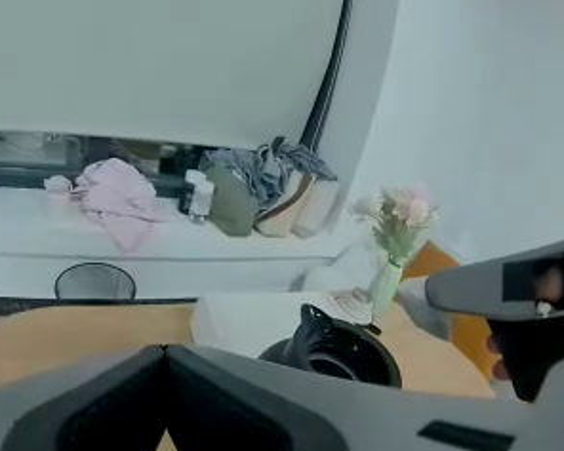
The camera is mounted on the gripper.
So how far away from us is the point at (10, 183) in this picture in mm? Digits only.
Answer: 640
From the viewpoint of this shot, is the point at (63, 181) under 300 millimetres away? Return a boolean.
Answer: False
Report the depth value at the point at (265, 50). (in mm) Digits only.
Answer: 896
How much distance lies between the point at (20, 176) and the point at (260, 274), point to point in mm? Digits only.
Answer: 909
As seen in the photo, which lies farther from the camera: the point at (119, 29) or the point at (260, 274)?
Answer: point at (260, 274)
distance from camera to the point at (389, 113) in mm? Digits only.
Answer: 1038
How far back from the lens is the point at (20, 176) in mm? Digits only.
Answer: 659
